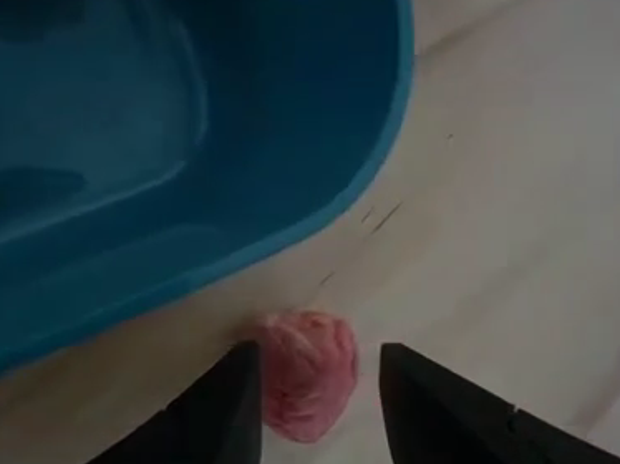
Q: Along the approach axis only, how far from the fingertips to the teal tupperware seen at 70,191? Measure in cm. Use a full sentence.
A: For the fingertips to be even with the teal tupperware seen at 70,191, the arm must advance 1.4 centimetres.
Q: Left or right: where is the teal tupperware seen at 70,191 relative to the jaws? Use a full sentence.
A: To bring the tool in line with the teal tupperware seen at 70,191, nudge it left.
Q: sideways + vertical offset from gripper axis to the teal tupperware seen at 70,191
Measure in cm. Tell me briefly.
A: You'd move 5.2 centimetres left and 3.4 centimetres up.
